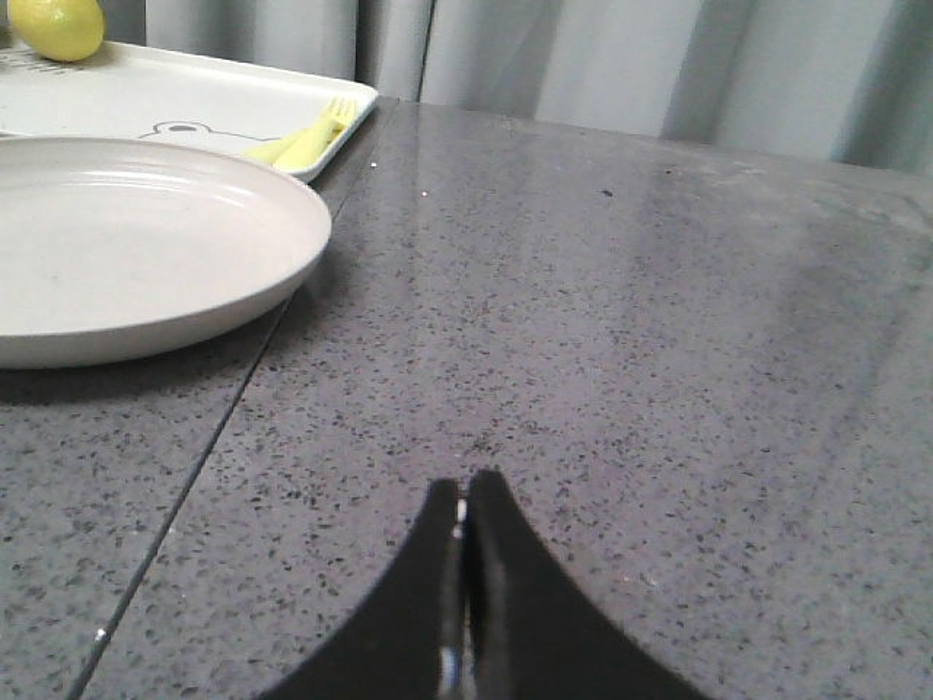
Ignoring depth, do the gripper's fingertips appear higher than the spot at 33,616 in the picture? Yes.
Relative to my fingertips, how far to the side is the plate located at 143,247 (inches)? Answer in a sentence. Laterally, the plate located at 143,247 lies away from the gripper tips by 5.7 in left.
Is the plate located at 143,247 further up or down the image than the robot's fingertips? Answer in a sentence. In the image, the plate located at 143,247 appears further up.
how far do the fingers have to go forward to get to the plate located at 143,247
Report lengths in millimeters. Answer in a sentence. In the pointing direction, the distance still to close between the jaws and the plate located at 143,247 is 219 mm.
